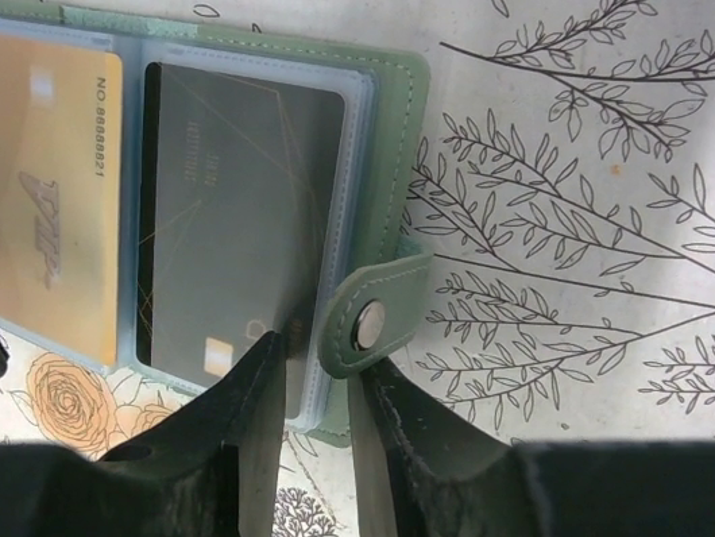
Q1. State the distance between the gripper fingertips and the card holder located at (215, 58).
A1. 74mm

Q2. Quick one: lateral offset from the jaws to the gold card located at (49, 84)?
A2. 69mm to the left

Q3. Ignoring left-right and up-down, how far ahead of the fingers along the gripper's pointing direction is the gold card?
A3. 52mm

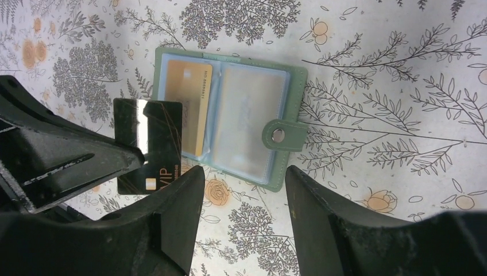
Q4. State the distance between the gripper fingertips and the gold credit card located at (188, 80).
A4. 124mm

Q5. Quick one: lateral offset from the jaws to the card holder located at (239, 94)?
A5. 5mm to the left

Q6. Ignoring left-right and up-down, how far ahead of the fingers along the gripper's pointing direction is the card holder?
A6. 82mm

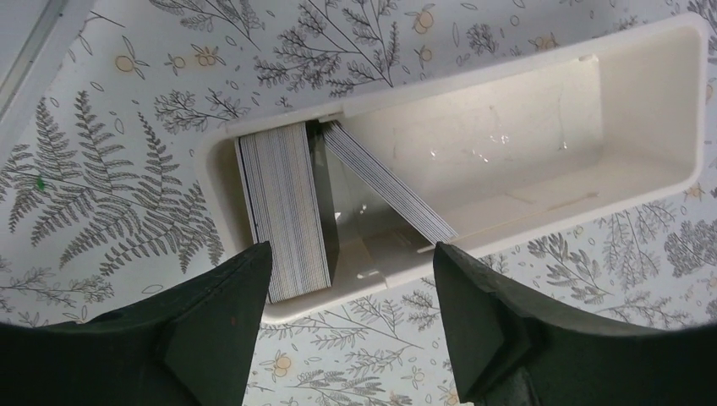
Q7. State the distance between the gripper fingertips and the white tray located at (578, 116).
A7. 205mm

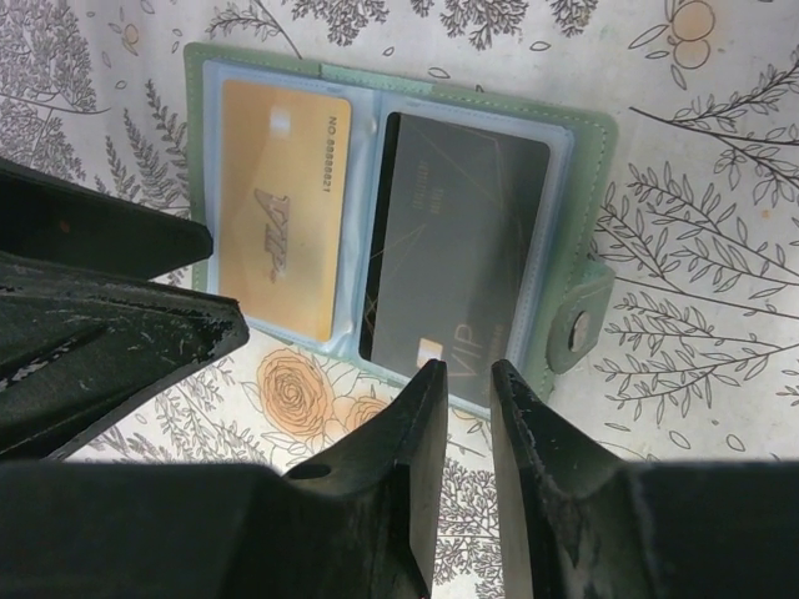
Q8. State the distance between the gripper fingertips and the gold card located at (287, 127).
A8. 105mm

